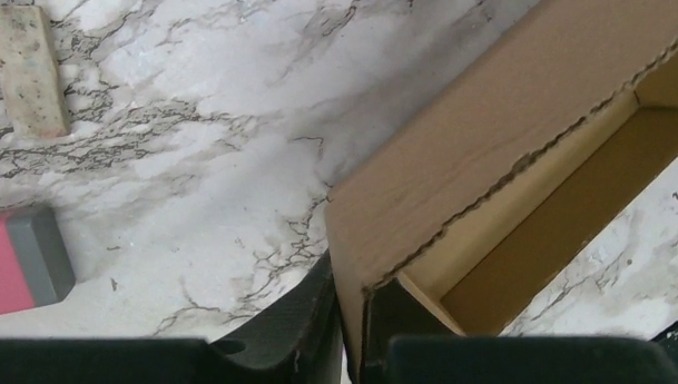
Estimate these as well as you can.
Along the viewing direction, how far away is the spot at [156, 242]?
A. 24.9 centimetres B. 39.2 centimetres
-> A
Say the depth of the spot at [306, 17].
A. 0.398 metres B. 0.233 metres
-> B
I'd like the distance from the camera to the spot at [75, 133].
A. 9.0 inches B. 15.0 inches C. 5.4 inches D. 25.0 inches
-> A
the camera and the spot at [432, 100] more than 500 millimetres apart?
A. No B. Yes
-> A
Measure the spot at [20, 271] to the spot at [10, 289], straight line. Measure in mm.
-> 10 millimetres
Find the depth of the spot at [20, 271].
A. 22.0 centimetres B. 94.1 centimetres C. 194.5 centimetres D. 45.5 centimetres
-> A
